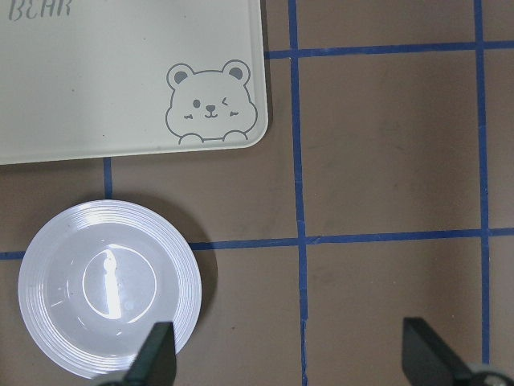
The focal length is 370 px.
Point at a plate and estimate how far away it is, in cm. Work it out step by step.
Pixel: (109, 269)
Endpoints: (21, 314), (193, 256)
Apparent size = sqrt((193 - 21)**2 + (314 - 256)**2) = 182 px
Real size ~ 22.2 cm
Depth = focal length * real size / apparent size = 370 * 22.2 / 182 = 45.1 cm
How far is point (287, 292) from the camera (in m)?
0.48
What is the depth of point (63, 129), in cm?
47.1
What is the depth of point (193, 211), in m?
0.48
